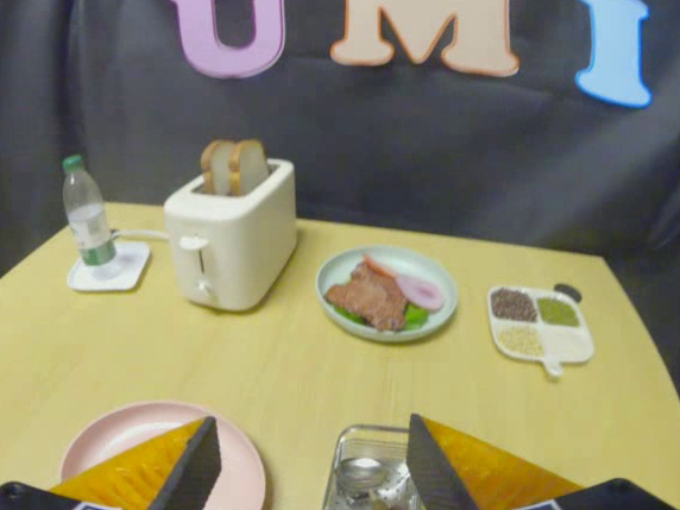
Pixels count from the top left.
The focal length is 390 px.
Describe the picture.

A gripper reaches over a light yellow table holding a white toaster with bread, a bottle, a plate of food, a divided dish of grains, a pink plate and a metal basket, with large letters on a dark backdrop behind.

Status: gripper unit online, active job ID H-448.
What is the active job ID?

The active job ID is H-448.

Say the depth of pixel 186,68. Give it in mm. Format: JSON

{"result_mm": 696}

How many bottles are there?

There is one bottle.

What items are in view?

Toaster with bread, bottle, plates, food, divided dish, metal basket, table, gripper.

